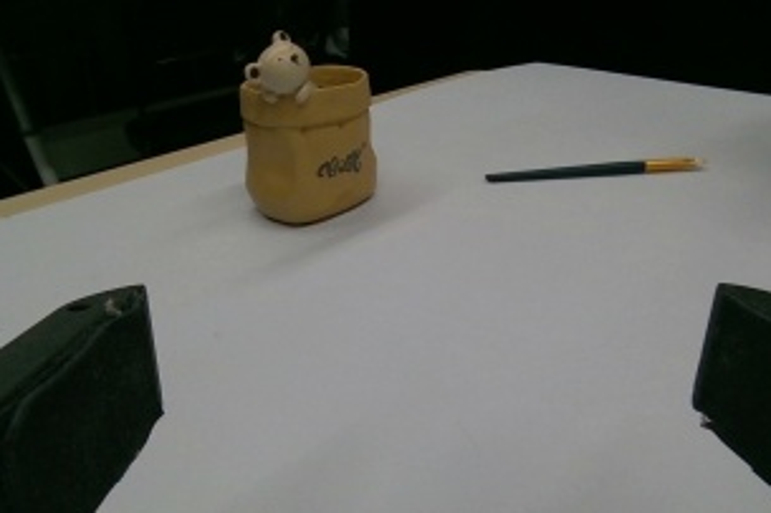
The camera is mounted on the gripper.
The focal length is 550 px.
The pot: how wide?
Answer:
76 mm
please estimate depth for the pot
Answer:
312 mm
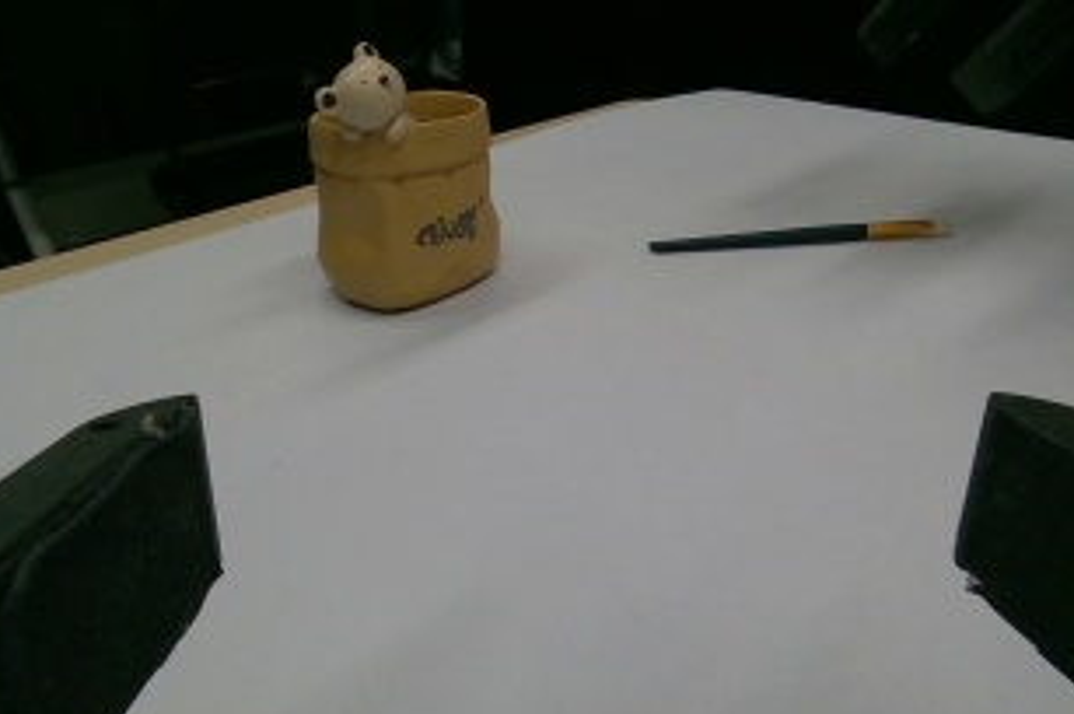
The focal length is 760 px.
please estimate depth for the pot
Answer:
313 mm
